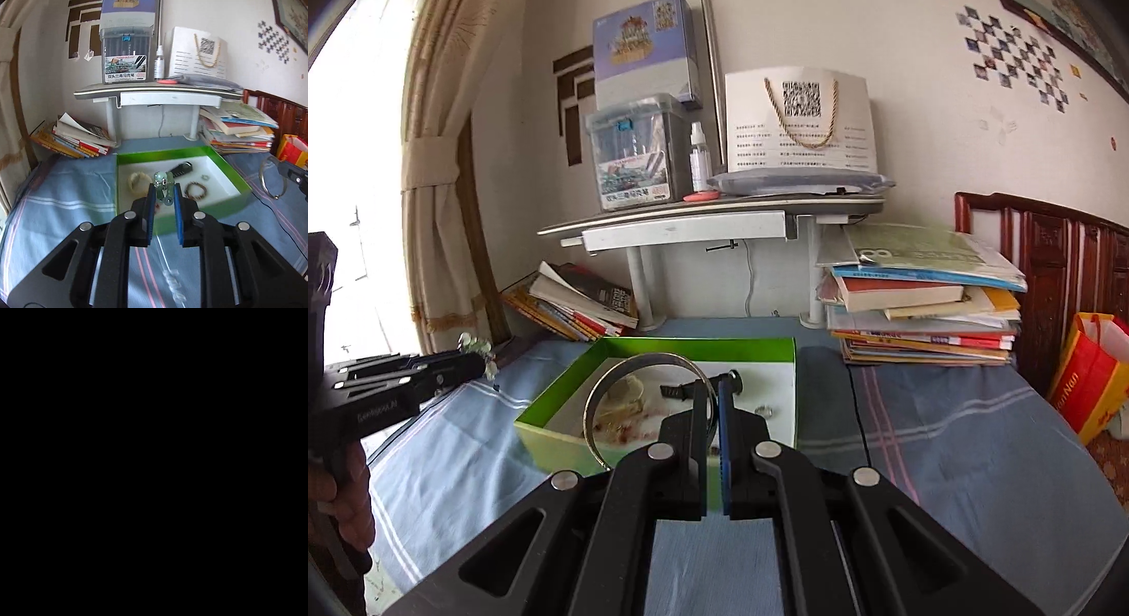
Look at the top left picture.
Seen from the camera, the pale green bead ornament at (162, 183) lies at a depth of 5.2 inches.
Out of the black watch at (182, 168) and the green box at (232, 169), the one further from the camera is the black watch.
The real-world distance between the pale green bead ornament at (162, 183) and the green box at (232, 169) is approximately 10.4 inches.
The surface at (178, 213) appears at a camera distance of 3.3 inches.
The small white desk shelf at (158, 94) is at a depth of 11.7 inches.
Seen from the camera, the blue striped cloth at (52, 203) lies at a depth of 11.7 inches.
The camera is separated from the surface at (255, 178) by 15.3 inches.
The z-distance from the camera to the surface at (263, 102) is 26.6 inches.
